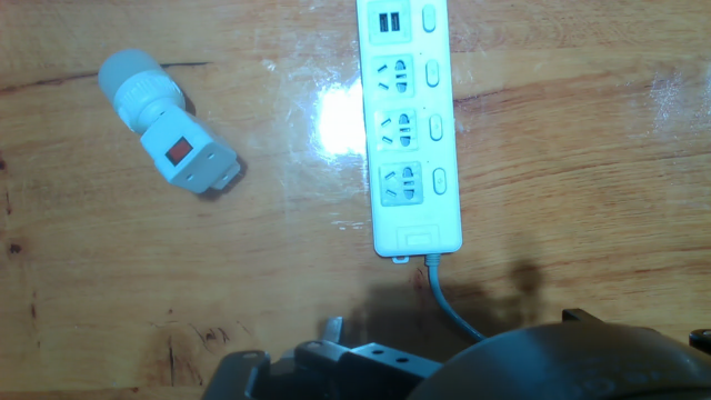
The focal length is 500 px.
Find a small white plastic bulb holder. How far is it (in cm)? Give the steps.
Location: (193, 156)
Edge pixels: (108, 58), (220, 189)
Span in pixels = √((220 − 108)² + (189 − 58)²) = 172 px
True span ≈ 12.8 cm
Depth = focal length × true span ÷ span in pixels = 500 × 12.8 ÷ 172 = 37.2 cm
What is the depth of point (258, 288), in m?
0.428
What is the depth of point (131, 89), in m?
0.369
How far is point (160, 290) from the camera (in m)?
0.428
